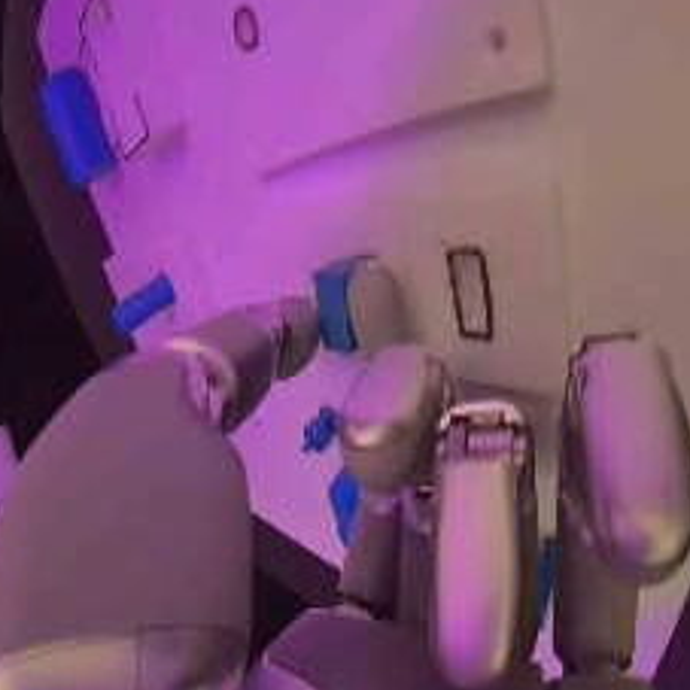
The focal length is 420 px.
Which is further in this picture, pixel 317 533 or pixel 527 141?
pixel 317 533

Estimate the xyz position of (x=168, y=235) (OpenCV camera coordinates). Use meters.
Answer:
(-0.103, -0.052, 0.224)

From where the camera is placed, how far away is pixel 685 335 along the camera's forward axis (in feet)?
0.28

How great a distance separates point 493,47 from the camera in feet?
0.27

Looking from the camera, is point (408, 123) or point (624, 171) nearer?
point (624, 171)

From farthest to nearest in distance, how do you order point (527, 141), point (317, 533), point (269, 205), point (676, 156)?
point (317, 533) > point (269, 205) > point (527, 141) > point (676, 156)

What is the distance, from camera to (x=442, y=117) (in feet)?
0.34

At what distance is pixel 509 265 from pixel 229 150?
4.57 inches

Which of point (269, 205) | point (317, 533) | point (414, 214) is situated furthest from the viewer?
point (317, 533)

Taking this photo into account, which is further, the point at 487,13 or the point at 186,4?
the point at 186,4

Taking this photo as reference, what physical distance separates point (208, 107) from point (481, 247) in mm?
118

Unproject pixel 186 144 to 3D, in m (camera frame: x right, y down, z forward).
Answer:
(-0.073, -0.076, 0.175)

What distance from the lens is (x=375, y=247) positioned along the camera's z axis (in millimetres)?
132

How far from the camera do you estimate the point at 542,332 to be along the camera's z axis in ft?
0.35

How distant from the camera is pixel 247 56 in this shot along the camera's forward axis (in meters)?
0.12

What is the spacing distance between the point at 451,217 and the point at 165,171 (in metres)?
0.16

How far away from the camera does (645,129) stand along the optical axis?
0.239ft

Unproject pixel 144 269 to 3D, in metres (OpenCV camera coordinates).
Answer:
(-0.140, -0.044, 0.266)

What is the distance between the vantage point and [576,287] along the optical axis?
9.9 centimetres

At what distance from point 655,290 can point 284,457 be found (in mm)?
225

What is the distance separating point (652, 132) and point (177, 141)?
0.19 m

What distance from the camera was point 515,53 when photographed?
80 millimetres

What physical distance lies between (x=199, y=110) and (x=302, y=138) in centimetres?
6.2
